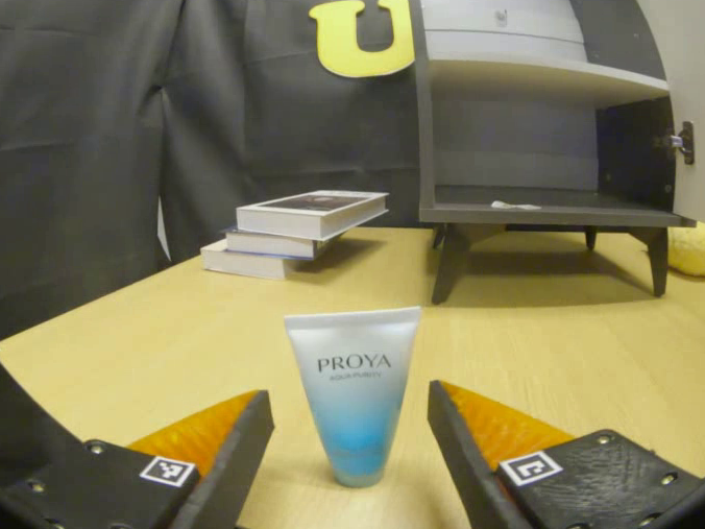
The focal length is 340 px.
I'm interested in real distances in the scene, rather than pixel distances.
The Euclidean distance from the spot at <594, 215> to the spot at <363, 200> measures 15 inches.
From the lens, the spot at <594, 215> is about 13 inches away.
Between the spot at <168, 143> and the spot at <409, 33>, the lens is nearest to the spot at <409, 33>.
